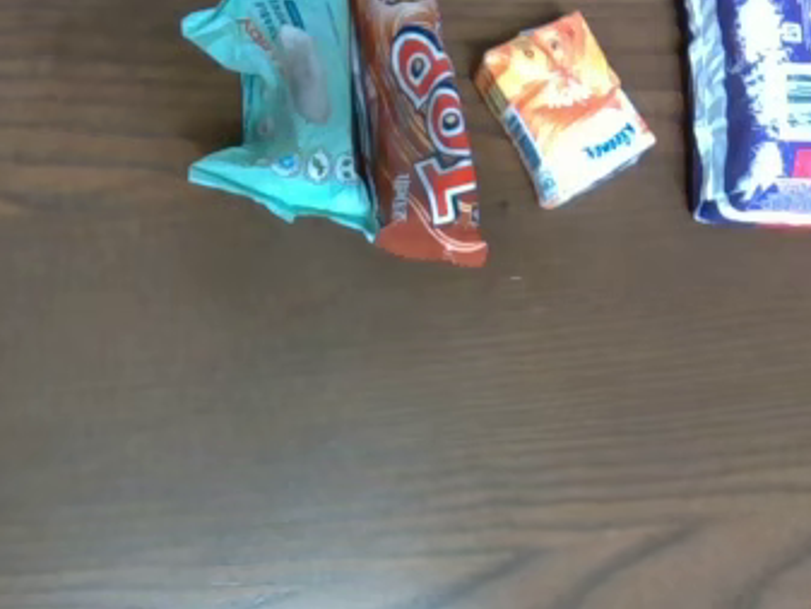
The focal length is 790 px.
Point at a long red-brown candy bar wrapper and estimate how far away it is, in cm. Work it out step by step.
Location: (417, 145)
Edge pixels: (363, 129), (463, 116)
Size in pixels = √((463 − 363)² + (129 − 116)²) = 101 px
Actual size ≈ 4.3 cm
Depth = focal length × actual size / size in pixels = 790 × 4.3 / 101 = 33.6 cm
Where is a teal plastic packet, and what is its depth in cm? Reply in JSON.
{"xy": [273, 34], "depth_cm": 31.9}
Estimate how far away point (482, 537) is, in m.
0.361
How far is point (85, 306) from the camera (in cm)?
34.4
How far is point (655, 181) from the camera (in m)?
0.378
